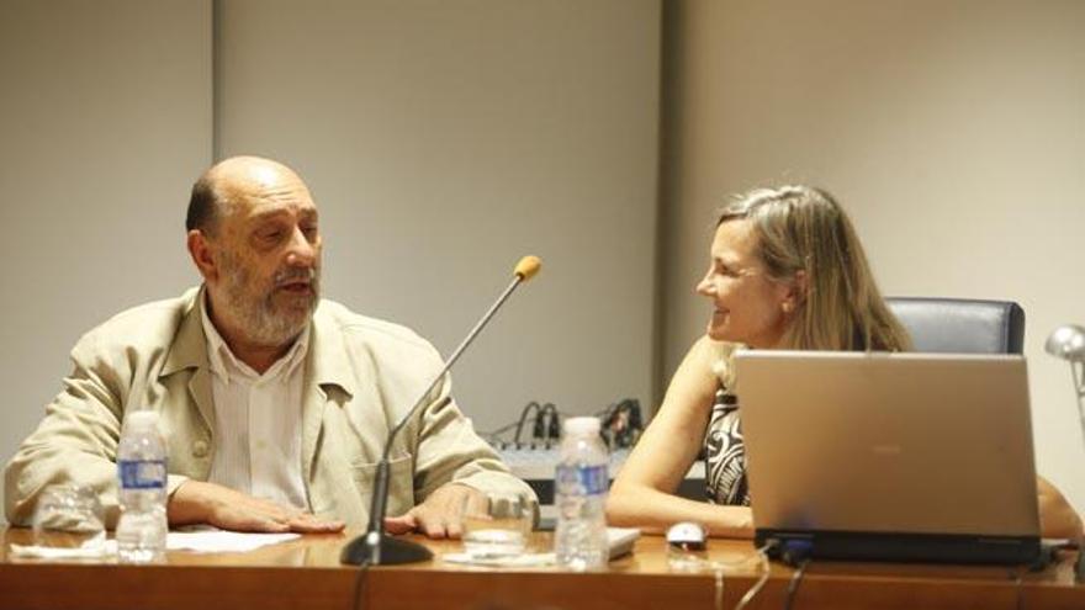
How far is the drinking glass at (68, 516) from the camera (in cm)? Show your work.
Edge pixels: (31, 523), (104, 523)
Physical span ≈ 10.6 cm
Span in pixels = 104 - 31 = 73 px
Focal length ≈ 1830 px
Distance = focal length × physical span / span in pixels = 1830 × 10.6 / 73 = 265.7 cm
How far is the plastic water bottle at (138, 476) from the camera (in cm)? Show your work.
Edge pixels: (142, 409), (141, 562)
Physical span ≈ 21.5 cm
Span in pixels = √((142 - 141)² + (562 - 409)²) = 153 px
Distance = focal length × physical span / span in pixels = 1830 × 21.5 / 153 = 257.2 cm
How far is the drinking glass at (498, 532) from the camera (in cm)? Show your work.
Edge pixels: (464, 528), (532, 528)
Physical span ≈ 9.6 cm
Span in pixels = 532 - 464 = 68 px
Distance = focal length × physical span / span in pixels = 1830 × 9.6 / 68 = 258.4 cm
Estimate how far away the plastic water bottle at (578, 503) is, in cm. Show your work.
Edge pixels: (583, 416), (580, 570)
Physical span ≈ 21.1 cm
Span in pixels = √((583 - 580)² + (570 - 416)²) = 154 px
Distance = focal length × physical span / span in pixels = 1830 × 21.1 / 154 = 250.7 cm
